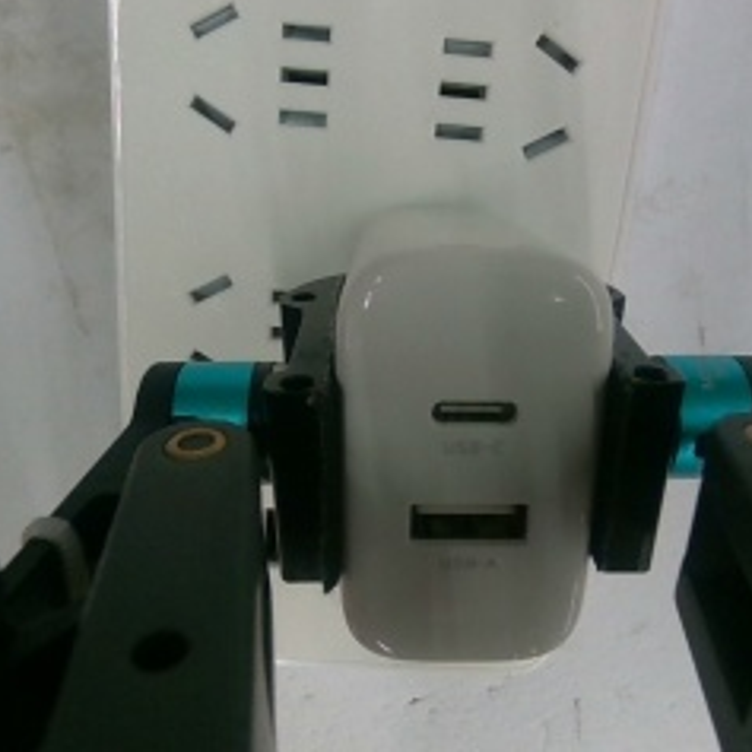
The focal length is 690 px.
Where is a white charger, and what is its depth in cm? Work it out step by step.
Pixel: (477, 315)
Edge pixels: (344, 434), (598, 434)
Apparent size = 598 - 344 = 254 px
Real size ≈ 3.2 cm
Depth = focal length × real size / apparent size = 690 × 3.2 / 254 = 8.7 cm
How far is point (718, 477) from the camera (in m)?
0.075
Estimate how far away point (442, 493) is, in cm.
8.9
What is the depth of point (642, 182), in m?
0.142
